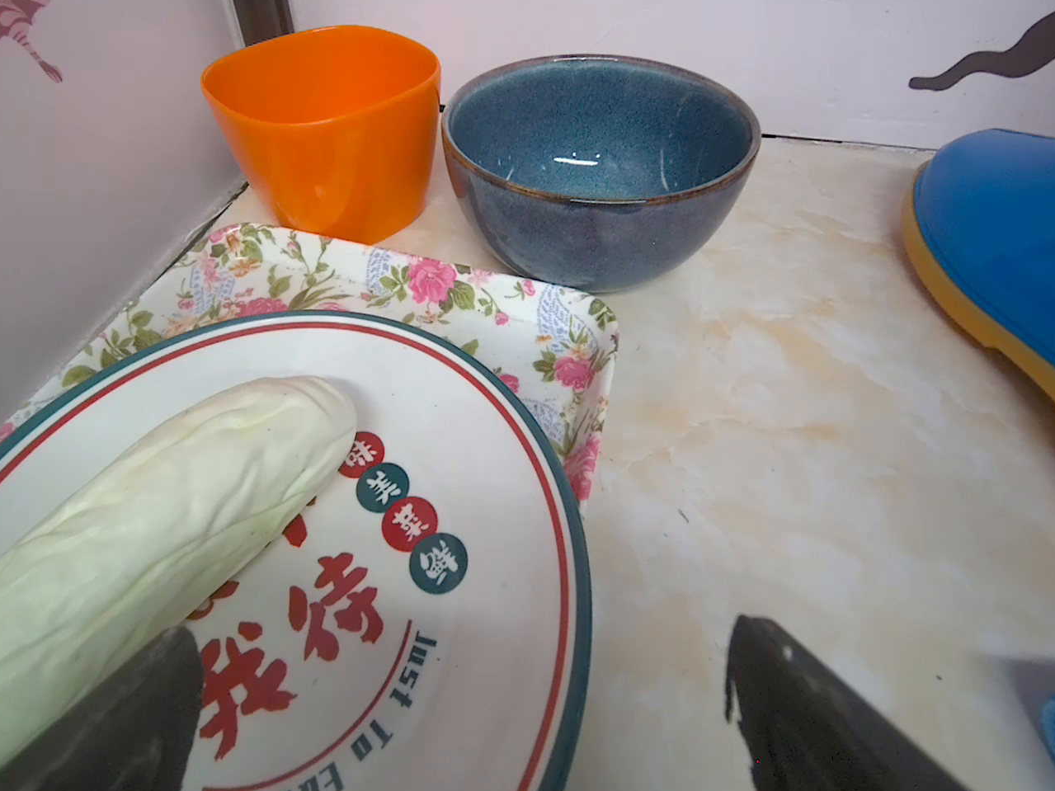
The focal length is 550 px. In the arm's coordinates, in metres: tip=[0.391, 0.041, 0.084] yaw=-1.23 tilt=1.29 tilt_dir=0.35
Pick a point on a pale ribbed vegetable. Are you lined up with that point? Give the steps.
Pale ribbed vegetable: at (122, 557)
Going straight down, the gripper lands at: (463, 752)
Offset right in the picture ≈ -0.079 m
Offset up in the picture ≈ 0.028 m
Picture right, in the arm's axes = (cos(yaw), sin(yaw)) = (cos(-1.23), sin(-1.23)) = (0.334, -0.942)
Picture up, in the arm's axes = (-sin(yaw), cos(yaw)) = (0.942, 0.334)
Move = offset right × picture right + offset up × picture up = -0.079 × (0.334, -0.942) + 0.028 × (0.942, 0.334) = (0.000, 0.084) m
Goal = tip + move = (0.391, 0.041) + (0.000, 0.084) = (0.391, 0.125) m
Distance to move = √(0.000² + 0.084²) = 0.084 m
Lined up (within 0.02 m)? 0.084 ≥ 0.02, so no
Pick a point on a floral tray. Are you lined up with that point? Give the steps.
Floral tray: at (515, 302)
Going straight down, the gripper lands at: (463, 752)
Offset right in the picture ≈ 0.026 m
Offset up in the picture ≈ 0.162 m
Picture right, in the arm's axes = (cos(yaw), sin(yaw)) = (cos(-1.23), sin(-1.23)) = (0.334, -0.942)
Picture up, in the arm's axes = (-sin(yaw), cos(yaw)) = (0.942, 0.334)
Move = offset right × picture right + offset up × picture up = 0.026 × (0.334, -0.942) + 0.162 × (0.942, 0.334) = (0.161, 0.030) m
Goal = tip + move = (0.391, 0.041) + (0.161, 0.030) = (0.552, 0.071) m
Distance to move = √(0.161² + 0.030²) = 0.164 m
Lined up (within 0.02 m)? 0.164 ≥ 0.02, so no
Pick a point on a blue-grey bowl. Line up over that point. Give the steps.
Blue-grey bowl: at (598, 164)
Going straight down, the gripper lands at: (463, 752)
Offset right in the picture ≈ 0.075 m
Offset up in the picture ≈ 0.247 m
Picture right, in the arm's axes = (cos(yaw), sin(yaw)) = (cos(-1.23), sin(-1.23)) = (0.334, -0.942)
Picture up, in the arm's axes = (-sin(yaw), cos(yaw)) = (0.942, 0.334)
Move = offset right × picture right + offset up × picture up = 0.075 × (0.334, -0.942) + 0.247 × (0.942, 0.334) = (0.258, 0.012) m
Goal = tip + move = (0.391, 0.041) + (0.258, 0.012) = (0.649, 0.053) m
Distance to move = √(0.258² + 0.012²) = 0.258 m
Lined up to begin with (within 0.02 m)? 0.258 ≥ 0.02, so no
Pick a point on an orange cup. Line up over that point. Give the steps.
Orange cup: at (323, 129)
Going straight down, the gripper lands at: (463, 752)
Offset right in the picture ≈ -0.058 m
Offset up in the picture ≈ 0.200 m
Picture right, in the arm's axes = (cos(yaw), sin(yaw)) = (cos(-1.23), sin(-1.23)) = (0.334, -0.942)
Picture up, in the arm's axes = (-sin(yaw), cos(yaw)) = (0.942, 0.334)
Move = offset right × picture right + offset up × picture up = -0.058 × (0.334, -0.942) + 0.200 × (0.942, 0.334) = (0.169, 0.121) m
Goal = tip + move = (0.391, 0.041) + (0.169, 0.121) = (0.560, 0.162) m
Distance to move = √(0.169² + 0.121²) = 0.208 m
Lined up to begin with (within 0.02 m)? 0.208 ≥ 0.02, so no
